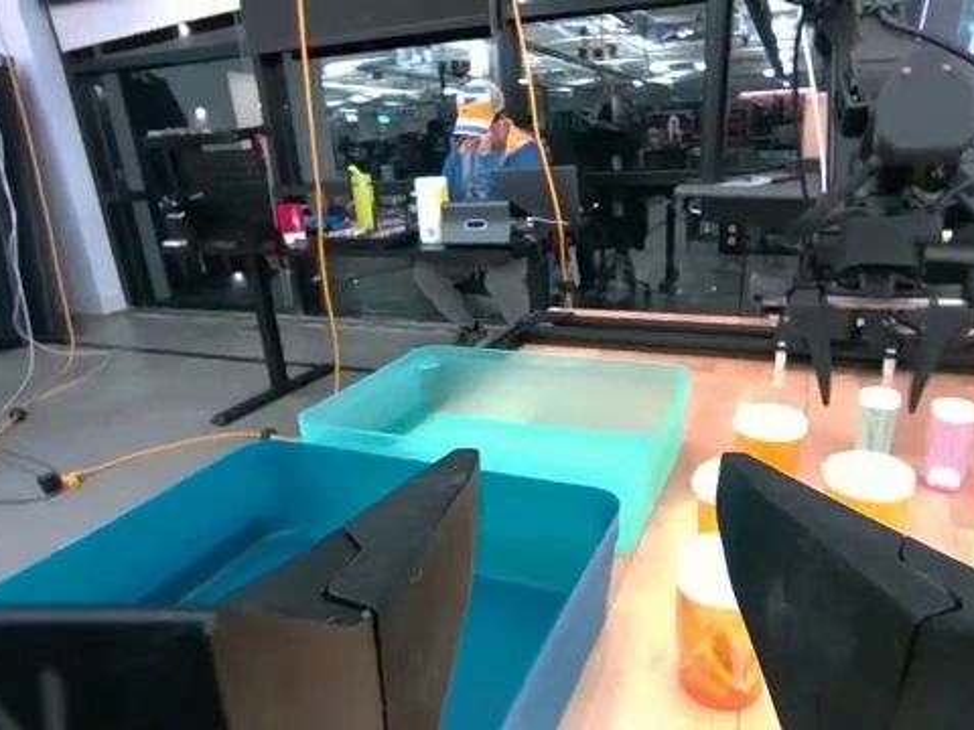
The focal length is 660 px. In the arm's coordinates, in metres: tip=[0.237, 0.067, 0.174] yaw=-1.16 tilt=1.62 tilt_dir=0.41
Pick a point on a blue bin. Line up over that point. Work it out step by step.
Blue bin: pixel (246, 514)
Spot straight below the gripper: below the picture
Gap right in the picture ≈ -0.211 m
Gap up in the picture ≈ 0.287 m
Picture right, in the arm's axes = (cos(yaw), sin(yaw)) = (cos(-1.16), sin(-1.16)) = (0.399, -0.917)
Picture up, in the arm's axes = (-sin(yaw), cos(yaw)) = (0.917, 0.399)
Move = gap right × picture right + gap up × picture up = -0.211 × (0.399, -0.917) + 0.287 × (0.917, 0.399) = (0.179, 0.308) m
Target = tip + move = (0.237, 0.067) + (0.179, 0.308) = (0.416, 0.375) m
Length of the move = √(0.179² + 0.308²) = 0.356 m
Lined up before the move (within 0.02 m)? 0.356 ≥ 0.02, so no
